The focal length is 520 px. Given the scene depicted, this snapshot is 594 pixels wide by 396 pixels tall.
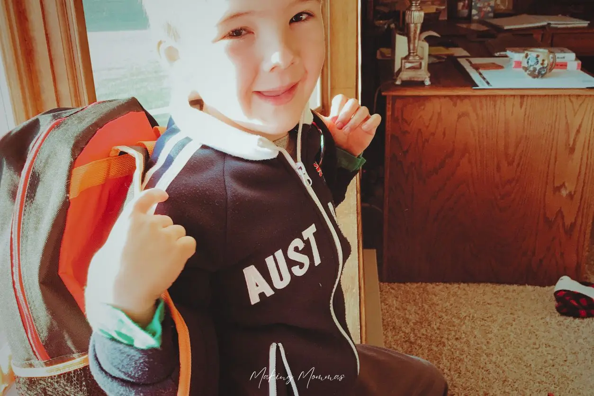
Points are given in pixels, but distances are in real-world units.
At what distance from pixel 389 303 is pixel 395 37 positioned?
2.97 feet

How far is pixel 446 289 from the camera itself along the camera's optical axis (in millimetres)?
1791

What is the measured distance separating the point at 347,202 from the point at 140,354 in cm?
112

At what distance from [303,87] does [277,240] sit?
19 centimetres

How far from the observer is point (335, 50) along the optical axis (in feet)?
5.03

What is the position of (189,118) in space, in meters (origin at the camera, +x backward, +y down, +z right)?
(-0.65, -0.10, -0.13)

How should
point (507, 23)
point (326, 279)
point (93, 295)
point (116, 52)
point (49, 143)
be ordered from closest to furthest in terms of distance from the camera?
point (93, 295) → point (49, 143) → point (326, 279) → point (116, 52) → point (507, 23)

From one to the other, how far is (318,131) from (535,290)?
1294mm

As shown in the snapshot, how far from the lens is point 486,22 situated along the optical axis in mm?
2645

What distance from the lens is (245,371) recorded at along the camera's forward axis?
66 centimetres

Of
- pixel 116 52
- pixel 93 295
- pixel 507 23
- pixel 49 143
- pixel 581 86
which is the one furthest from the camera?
pixel 507 23

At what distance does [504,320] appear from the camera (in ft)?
5.36

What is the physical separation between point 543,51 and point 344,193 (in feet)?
3.51

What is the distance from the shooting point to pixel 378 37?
2.59 metres

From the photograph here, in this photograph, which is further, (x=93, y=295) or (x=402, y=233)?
(x=402, y=233)

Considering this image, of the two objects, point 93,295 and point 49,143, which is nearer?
point 93,295

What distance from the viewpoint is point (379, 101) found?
2.49 m

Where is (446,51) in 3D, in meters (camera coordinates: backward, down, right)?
(-2.12, -0.60, 0.61)

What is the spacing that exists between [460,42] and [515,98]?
98 centimetres

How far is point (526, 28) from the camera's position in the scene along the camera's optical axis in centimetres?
237

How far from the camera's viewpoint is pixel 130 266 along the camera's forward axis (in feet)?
1.57

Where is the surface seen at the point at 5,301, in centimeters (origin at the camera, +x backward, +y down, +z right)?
(-57, 11, -32)

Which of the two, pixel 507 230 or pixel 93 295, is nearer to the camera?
pixel 93 295
